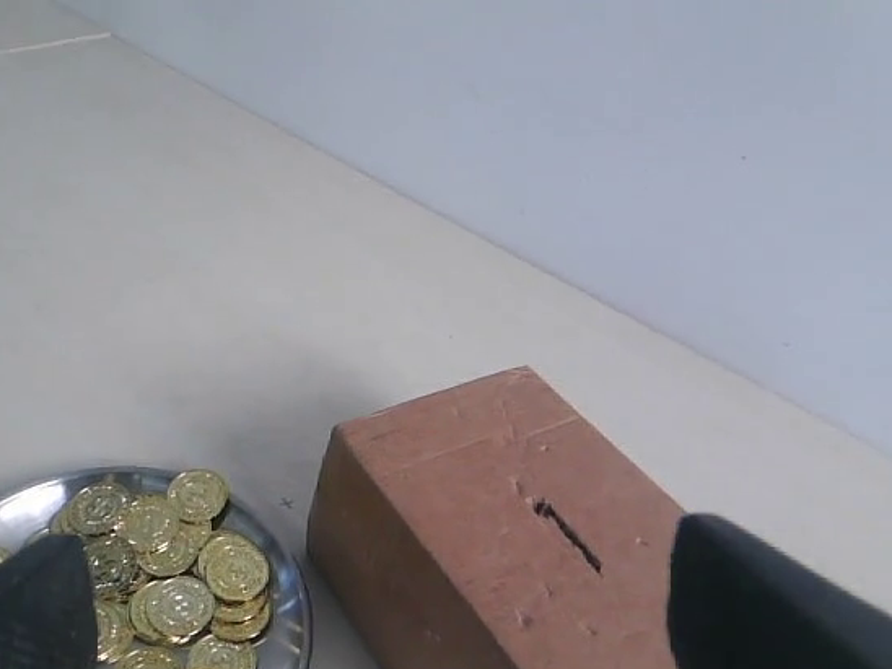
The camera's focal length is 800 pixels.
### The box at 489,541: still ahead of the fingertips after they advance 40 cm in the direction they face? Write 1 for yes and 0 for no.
0

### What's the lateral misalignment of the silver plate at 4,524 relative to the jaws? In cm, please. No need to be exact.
left by 19

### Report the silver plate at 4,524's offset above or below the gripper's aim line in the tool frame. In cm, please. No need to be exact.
down by 16

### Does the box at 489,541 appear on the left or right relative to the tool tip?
right

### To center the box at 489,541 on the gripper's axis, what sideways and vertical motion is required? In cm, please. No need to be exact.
right by 5; down by 13

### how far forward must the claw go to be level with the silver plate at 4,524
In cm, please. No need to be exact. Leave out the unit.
28

